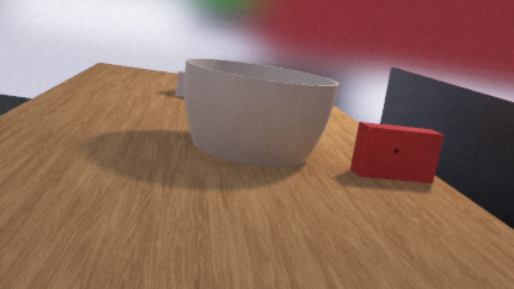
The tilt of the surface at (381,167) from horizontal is 90 degrees.
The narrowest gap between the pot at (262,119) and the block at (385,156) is 4.3 centimetres.
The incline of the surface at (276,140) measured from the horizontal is 73 degrees.
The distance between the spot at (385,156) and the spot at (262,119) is 20.0 centimetres.
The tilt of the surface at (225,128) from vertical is 16 degrees.
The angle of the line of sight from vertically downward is 77 degrees.
